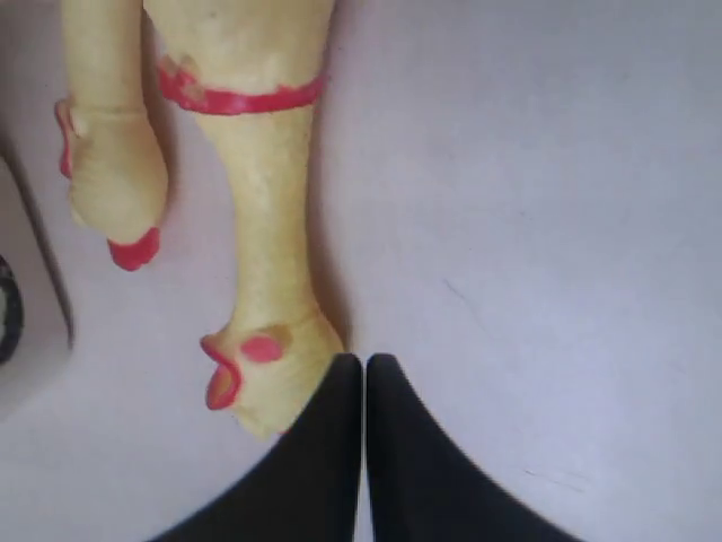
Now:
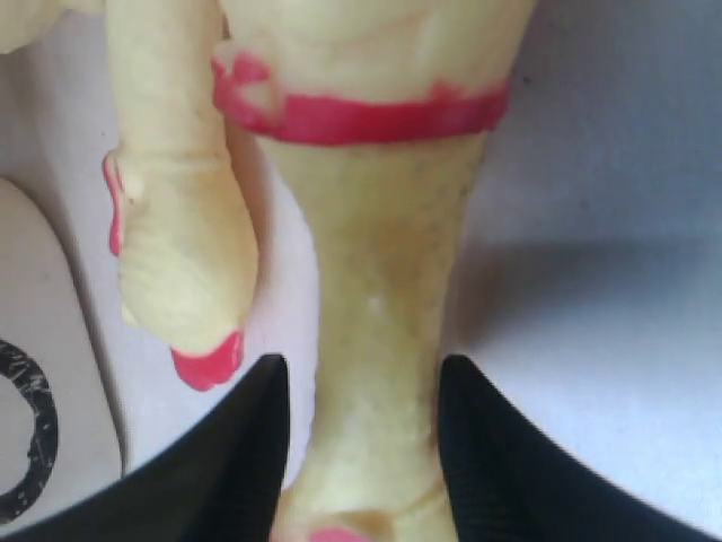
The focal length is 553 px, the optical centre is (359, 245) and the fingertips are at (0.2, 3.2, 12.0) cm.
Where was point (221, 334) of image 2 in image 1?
[144, 229]
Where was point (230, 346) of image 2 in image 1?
[150, 237]
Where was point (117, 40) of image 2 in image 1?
[68, 31]
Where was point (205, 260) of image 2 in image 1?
[133, 179]
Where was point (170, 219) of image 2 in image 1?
[107, 151]
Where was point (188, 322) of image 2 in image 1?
[122, 220]
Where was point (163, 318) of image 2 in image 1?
[104, 217]
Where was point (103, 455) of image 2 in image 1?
[55, 329]
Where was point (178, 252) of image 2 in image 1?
[114, 173]
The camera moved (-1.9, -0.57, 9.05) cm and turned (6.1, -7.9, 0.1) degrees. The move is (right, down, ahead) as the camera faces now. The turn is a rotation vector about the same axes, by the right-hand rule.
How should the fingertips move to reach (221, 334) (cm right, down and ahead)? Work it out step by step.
Same point in image 1: (144, 229)
Lens distortion: small
Without the rotation = (144, 229) rotated by (-6.1, 7.9, -0.1) degrees = (227, 288)
Disparity in y = 288 − 334 = -46 px
Pixels from centre = 288 − 245 = 43 px
Depth = (focal length × move down − pixels from centre × move ahead) ÷ disparity = (553 × (-0.57) − 43 × 9.05) ÷ (-46) = (-315.21 − 389.15) ÷ (-46) = -704.36 ÷ (-46) = 15.3 cm
Right of the camera = (x − centre x) × depth ÷ focal length = (221 − 359) × 15.3 ÷ 553 = -3.8 cm
Down from the camera = (y − centre y) × depth ÷ focal length = (334 − 245) × 15.3 ÷ 553 = 2.5 cm
Offset = (right, down, depth) − fingertips = (-3.8, 2.5, 15.3) − (0.2, 3.2, 12.0) = (-4.0, -0.7, 3.3) cm
Would the fingertips close on that exact spot? no
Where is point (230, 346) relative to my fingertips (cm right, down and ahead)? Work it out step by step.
Same point in image 1: (150, 237)
Lens distortion: small
Without the rotation = (150, 237) rotated by (-6.1, 7.9, -0.1) degrees = (233, 296)
Disparity in y = 296 − 346 = -50 px
Pixels from centre = 296 − 245 = 51 px
Depth = (focal length × move down − pixels from centre × move ahead) ÷ disparity = (553 × (-0.57) − 51 × 9.05) ÷ (-50) = (-315.21 − 461.55) ÷ (-50) = -776.76 ÷ (-50) = 15.5 cm
Right of the camera = (x − centre x) × depth ÷ focal length = (230 − 359) × 15.5 ÷ 553 = -3.6 cm
Down from the camera = (y − centre y) × depth ÷ focal length = (346 − 245) × 15.5 ÷ 553 = 2.8 cm
Offset = (right, down, depth) − fingertips = (-3.6, 2.8, 15.5) − (0.2, 3.2, 12.0) = (-3.8, -0.4, 3.5) cm
Would the fingertips close on that exact spot? no
